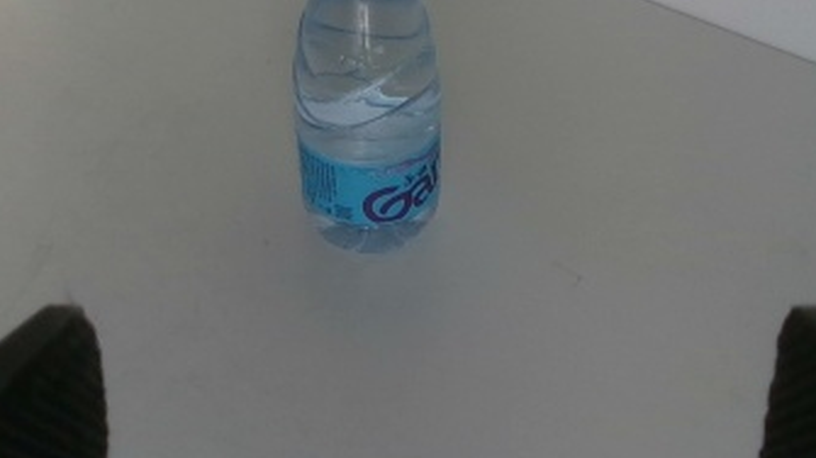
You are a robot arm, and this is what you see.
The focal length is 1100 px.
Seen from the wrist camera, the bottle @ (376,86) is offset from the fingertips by 0.4 inches to the left.
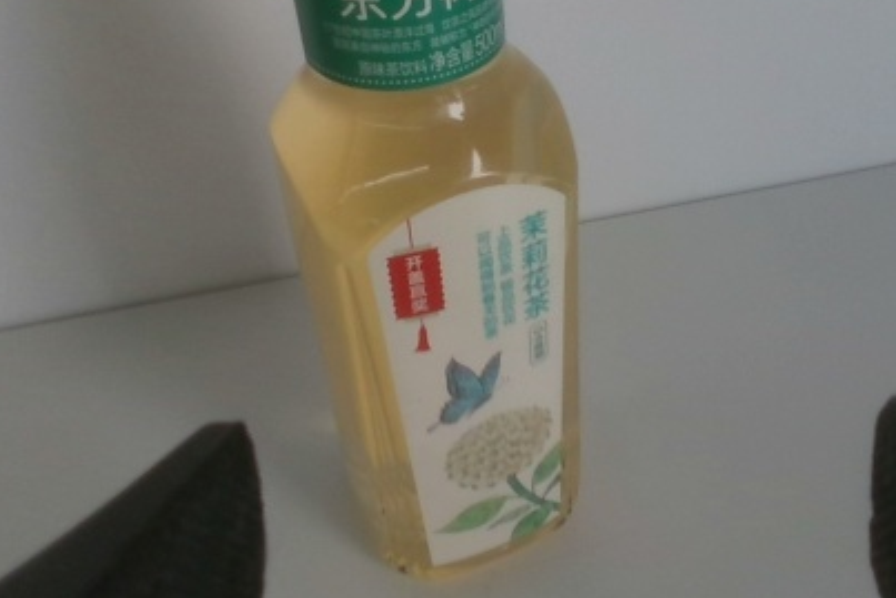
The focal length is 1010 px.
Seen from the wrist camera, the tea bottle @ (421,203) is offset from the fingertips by 1.1 inches to the left.
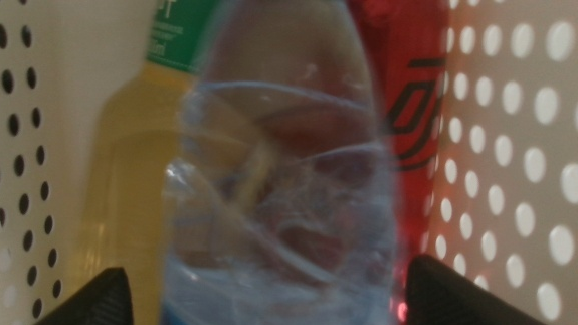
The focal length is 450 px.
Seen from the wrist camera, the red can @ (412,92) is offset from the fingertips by 2.2 inches to the right.
